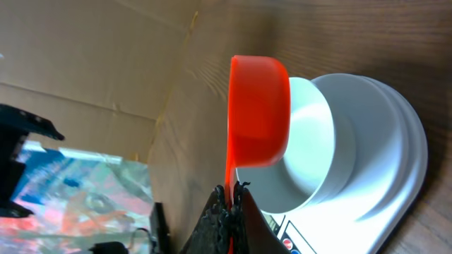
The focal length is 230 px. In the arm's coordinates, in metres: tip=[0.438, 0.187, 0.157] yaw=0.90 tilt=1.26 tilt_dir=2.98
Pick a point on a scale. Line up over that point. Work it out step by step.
Scale: pixel (346, 225)
Going straight down, the gripper lands at: (408, 236)
Error right in the image ~ -0.034 m
Error up in the image ~ 0.010 m
Image right, in the arm's axes = (cos(yaw), sin(yaw)) = (cos(0.90), sin(0.90)) = (0.622, 0.783)
Image up, in the arm's axes = (-sin(yaw), cos(yaw)) = (-0.783, 0.622)
Move = error right * image right + error up * image up = -0.034 * (0.622, 0.783) + 0.010 * (-0.783, 0.622) = (-0.029, -0.020) m
Target = tip + move = (0.438, 0.187) + (-0.029, -0.020) = (0.409, 0.167) m
Length of the move = sqrt((-0.029)**2 + (-0.020)**2) = 0.035 m
Lined up already (within 0.02 m)? 0.035 >= 0.02, so no
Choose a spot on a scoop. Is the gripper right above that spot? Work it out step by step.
Scoop: pixel (259, 90)
Going straight down, the gripper lands at: (408, 236)
Error right in the image ~ 0.023 m (measured parallel to the ground, though from here the point appears left of the landing spot)
Error up in the image ~ 0.050 m
Image right, in the arm's axes = (cos(yaw), sin(yaw)) = (cos(0.90), sin(0.90)) = (0.622, 0.783)
Image up, in the arm's axes = (-sin(yaw), cos(yaw)) = (-0.783, 0.622)
Move = error right * image right + error up * image up = 0.023 * (0.622, 0.783) + 0.050 * (-0.783, 0.622) = (-0.025, 0.049) m
Target = tip + move = (0.438, 0.187) + (-0.025, 0.049) = (0.413, 0.236) m
Length of the move = sqrt((-0.025)**2 + 0.049**2) = 0.055 m
Lined up (within 0.02 m)? 0.055 >= 0.02, so no
